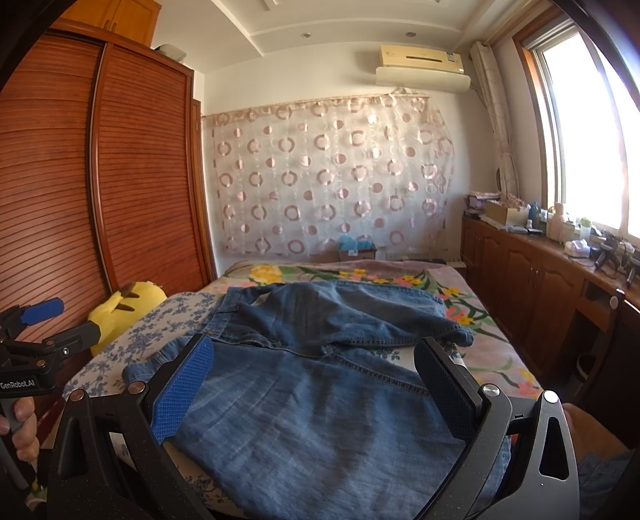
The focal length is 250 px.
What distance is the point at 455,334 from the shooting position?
13.66 inches

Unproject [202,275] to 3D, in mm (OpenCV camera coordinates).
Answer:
(-703, 64, 1455)

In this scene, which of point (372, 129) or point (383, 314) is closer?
point (383, 314)

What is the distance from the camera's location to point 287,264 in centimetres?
161.7

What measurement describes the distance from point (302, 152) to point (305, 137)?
0.488 ft

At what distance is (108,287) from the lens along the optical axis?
0.758 meters

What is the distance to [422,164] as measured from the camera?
1.873m

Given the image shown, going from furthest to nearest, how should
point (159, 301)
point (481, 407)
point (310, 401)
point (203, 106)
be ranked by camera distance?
point (203, 106)
point (159, 301)
point (310, 401)
point (481, 407)

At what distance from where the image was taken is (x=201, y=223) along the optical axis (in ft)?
4.718

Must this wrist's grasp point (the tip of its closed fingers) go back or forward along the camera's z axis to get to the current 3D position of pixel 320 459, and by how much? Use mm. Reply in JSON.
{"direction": "forward", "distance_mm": 67}

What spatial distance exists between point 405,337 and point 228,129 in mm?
2409

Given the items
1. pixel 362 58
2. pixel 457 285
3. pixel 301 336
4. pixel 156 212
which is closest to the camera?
pixel 301 336

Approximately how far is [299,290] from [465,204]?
2.100 metres

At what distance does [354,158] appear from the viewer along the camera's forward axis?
1986mm

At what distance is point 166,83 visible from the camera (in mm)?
903

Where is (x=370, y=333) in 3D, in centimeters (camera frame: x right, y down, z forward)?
(9.0, 10.5, 37.0)

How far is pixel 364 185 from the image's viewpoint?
80.78 inches

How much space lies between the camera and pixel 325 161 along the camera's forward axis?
203.0 cm

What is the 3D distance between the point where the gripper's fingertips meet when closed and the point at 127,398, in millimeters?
97

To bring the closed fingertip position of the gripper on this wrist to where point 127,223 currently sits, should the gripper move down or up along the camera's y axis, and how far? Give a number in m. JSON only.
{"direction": "up", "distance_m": 0.224}

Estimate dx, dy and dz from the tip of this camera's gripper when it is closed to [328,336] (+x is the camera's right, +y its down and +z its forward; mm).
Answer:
(22, 71, 237)

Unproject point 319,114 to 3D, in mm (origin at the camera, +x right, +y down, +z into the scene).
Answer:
(55, -1344, 1897)

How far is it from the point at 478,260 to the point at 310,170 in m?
1.651

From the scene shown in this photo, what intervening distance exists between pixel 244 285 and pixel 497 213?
180.3cm

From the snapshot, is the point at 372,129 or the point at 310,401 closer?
the point at 310,401

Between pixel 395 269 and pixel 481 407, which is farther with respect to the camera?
pixel 395 269

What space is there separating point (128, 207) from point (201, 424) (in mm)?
1033
